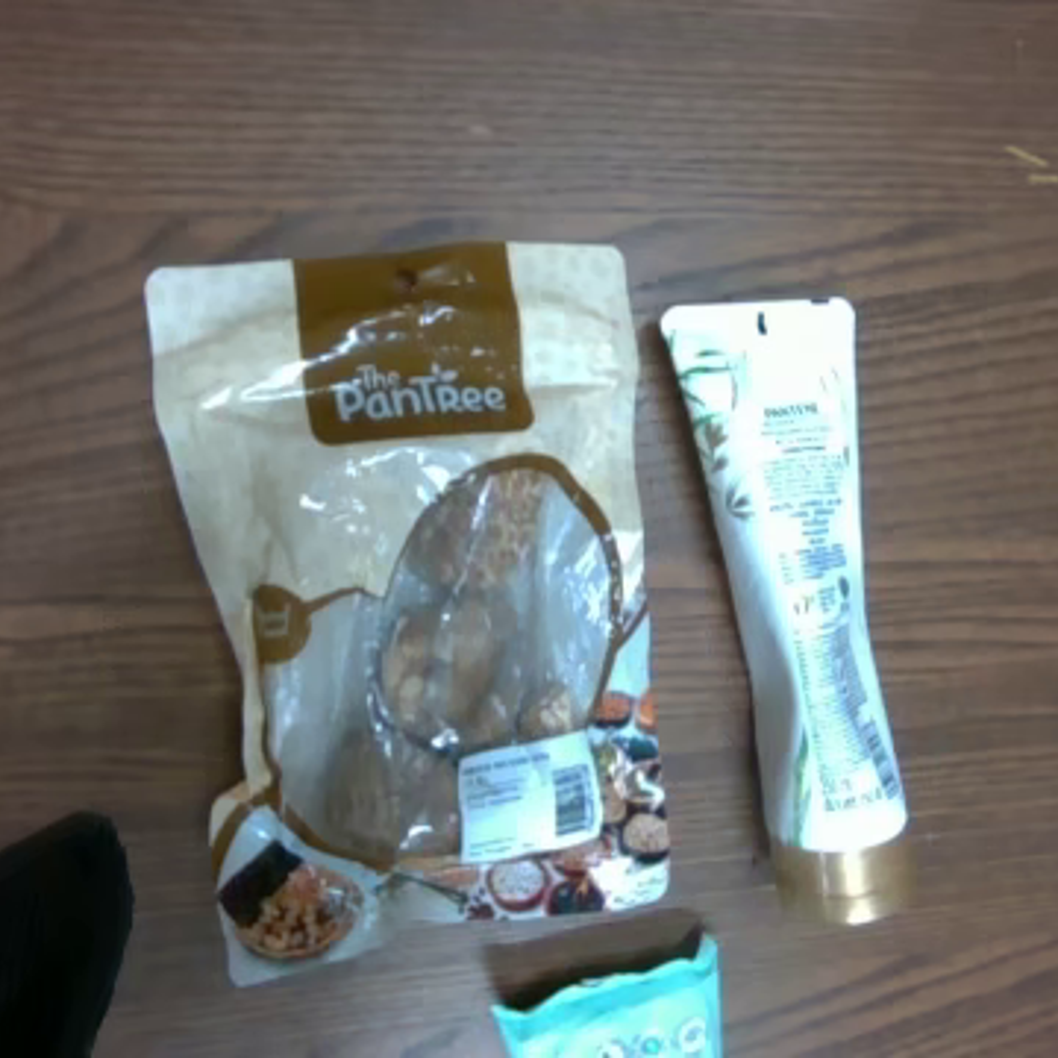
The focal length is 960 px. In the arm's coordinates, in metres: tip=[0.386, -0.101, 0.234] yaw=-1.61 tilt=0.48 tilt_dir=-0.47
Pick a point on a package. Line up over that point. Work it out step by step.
Package: at (398, 392)
Going straight down, the gripper lands at: (469, 618)
Error right in the image ~ -0.023 m
Error up in the image ~ 0.071 m
Image right, in the arm's axes = (cos(yaw), sin(yaw)) = (cos(-1.61), sin(-1.61)) = (-0.039, -0.999)
Image up, in the arm's axes = (-sin(yaw), cos(yaw)) = (0.999, -0.039)
Move = error right * image right + error up * image up = -0.023 * (-0.039, -0.999) + 0.071 * (0.999, -0.039) = (0.072, 0.020) m
Target = tip + move = (0.386, -0.101) + (0.072, 0.020) = (0.458, -0.081) m
Distance to move = sqrt(0.072**2 + 0.020**2) = 0.075 m
Already lined up (within 0.02 m)? 0.075 >= 0.02, so no
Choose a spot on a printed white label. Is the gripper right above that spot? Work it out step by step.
Printed white label: at (530, 783)
Going straight down, the gripper lands at: (469, 618)
Error right in the image ~ 0.020 m
Error up in the image ~ -0.054 m
Image right, in the arm's axes = (cos(yaw), sin(yaw)) = (cos(-1.61), sin(-1.61)) = (-0.039, -0.999)
Image up, in the arm's axes = (-sin(yaw), cos(yaw)) = (0.999, -0.039)
Move = error right * image right + error up * image up = 0.020 * (-0.039, -0.999) + (-0.054) * (0.999, -0.039) = (-0.055, -0.018) m
Target = tip + move = (0.386, -0.101) + (-0.055, -0.018) = (0.331, -0.119) m
Distance to move = sqrt((-0.055)**2 + (-0.018)**2) = 0.058 m
Lined up (within 0.02 m)? 0.058 >= 0.02, so no
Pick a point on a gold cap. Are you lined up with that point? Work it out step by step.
Gold cap: at (841, 886)
Going straight down, the gripper lands at: (469, 618)
Error right in the image ~ 0.119 m
Error up in the image ~ -0.086 m
Image right, in the arm's axes = (cos(yaw), sin(yaw)) = (cos(-1.61), sin(-1.61)) = (-0.039, -0.999)
Image up, in the arm's axes = (-sin(yaw), cos(yaw)) = (0.999, -0.039)
Move = error right * image right + error up * image up = 0.119 * (-0.039, -0.999) + (-0.086) * (0.999, -0.039) = (-0.091, -0.116) m
Target = tip + move = (0.386, -0.101) + (-0.091, -0.116) = (0.295, -0.217) m
Distance to move = sqrt((-0.091)**2 + (-0.116)**2) = 0.147 m
Lined up (within 0.02 m)? 0.147 >= 0.02, so no
